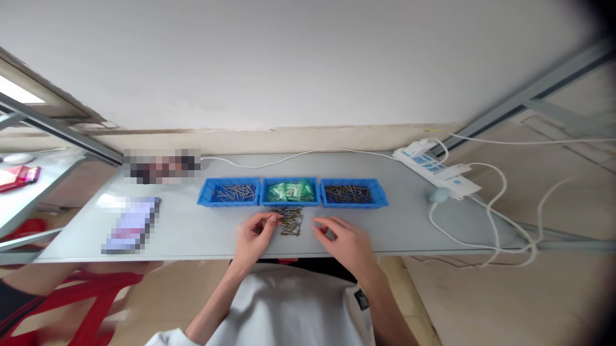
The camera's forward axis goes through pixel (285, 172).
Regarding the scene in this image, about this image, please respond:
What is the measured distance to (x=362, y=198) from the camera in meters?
0.399

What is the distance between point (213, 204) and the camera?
1.241 feet

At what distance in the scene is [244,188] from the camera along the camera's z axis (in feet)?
1.412

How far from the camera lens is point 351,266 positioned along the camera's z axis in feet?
0.842

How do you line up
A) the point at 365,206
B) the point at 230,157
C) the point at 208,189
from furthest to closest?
the point at 230,157
the point at 208,189
the point at 365,206

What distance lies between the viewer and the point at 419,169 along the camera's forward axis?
17.75 inches

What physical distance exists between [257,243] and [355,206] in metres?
0.246

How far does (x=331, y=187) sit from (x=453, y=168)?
0.318 metres

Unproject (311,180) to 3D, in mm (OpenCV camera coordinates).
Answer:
(71, 29, 405)

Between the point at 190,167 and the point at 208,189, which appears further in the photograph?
the point at 190,167

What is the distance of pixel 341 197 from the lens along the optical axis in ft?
1.317

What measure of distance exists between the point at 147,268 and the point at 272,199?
1.109m

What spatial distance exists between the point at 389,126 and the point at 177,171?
25.94 inches

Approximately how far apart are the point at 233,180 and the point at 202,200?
0.098 m

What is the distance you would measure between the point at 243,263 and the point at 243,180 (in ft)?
0.796

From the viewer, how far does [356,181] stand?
15.82 inches

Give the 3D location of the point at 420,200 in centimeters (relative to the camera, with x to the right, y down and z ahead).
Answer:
(36.7, 10.0, 40.8)

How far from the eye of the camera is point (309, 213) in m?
0.384

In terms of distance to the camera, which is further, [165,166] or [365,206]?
[165,166]

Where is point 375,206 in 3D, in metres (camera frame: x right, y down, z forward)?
(0.217, 0.107, 0.360)

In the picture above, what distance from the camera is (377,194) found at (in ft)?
1.248

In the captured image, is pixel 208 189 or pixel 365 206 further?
pixel 208 189

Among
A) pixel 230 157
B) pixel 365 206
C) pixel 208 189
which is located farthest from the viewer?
pixel 230 157
